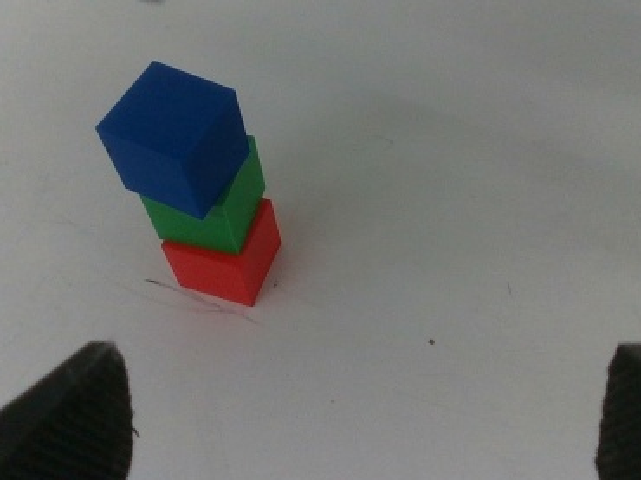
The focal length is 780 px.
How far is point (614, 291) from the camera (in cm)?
46.8
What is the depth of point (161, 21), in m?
0.644
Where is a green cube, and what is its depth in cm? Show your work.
Location: (215, 233)
Edge pixels: (167, 239), (264, 183)
Size in pixels = sqrt((264 - 167)**2 + (239 - 183)**2) = 112 px
Actual size ~ 6.5 cm
Distance from the camera = focal length * actual size / size in pixels = 780 * 6.5 / 112 = 45.3 cm
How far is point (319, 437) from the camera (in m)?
0.429
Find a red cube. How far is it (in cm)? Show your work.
Location: (224, 274)
Edge pixels: (181, 285), (279, 241)
Size in pixels = sqrt((279 - 181)**2 + (285 - 241)**2) = 107 px
Actual size ~ 6.6 cm
Distance from the camera = focal length * actual size / size in pixels = 780 * 6.6 / 107 = 48.1 cm
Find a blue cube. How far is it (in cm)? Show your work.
Location: (174, 136)
Edge pixels: (109, 111), (241, 164)
Size in pixels = sqrt((241 - 109)**2 + (164 - 111)**2) = 142 px
Actual size ~ 7.1 cm
Distance from the camera = focal length * actual size / size in pixels = 780 * 7.1 / 142 = 39.0 cm
